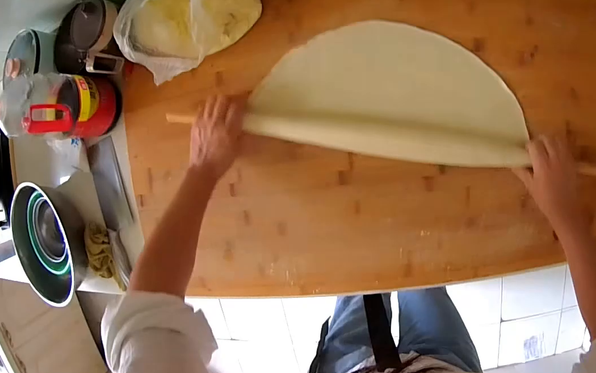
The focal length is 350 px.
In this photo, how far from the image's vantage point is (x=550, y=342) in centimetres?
113.6

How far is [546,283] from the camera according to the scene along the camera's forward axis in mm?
1106

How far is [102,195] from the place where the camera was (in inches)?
25.78

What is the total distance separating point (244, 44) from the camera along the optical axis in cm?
51.0

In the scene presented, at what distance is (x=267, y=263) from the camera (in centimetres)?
55.6

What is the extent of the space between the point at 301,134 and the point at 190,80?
0.224 m

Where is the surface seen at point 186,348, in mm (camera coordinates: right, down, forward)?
(-113, 150, 297)

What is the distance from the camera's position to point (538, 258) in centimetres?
45.9

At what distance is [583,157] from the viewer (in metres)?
0.406

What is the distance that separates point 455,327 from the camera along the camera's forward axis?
1.865 feet

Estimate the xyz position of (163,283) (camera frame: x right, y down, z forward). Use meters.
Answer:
(-0.159, 0.108, 0.370)

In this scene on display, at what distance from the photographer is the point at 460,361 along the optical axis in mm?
460

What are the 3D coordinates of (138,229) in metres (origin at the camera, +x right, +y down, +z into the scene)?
(-0.313, 0.080, 0.622)
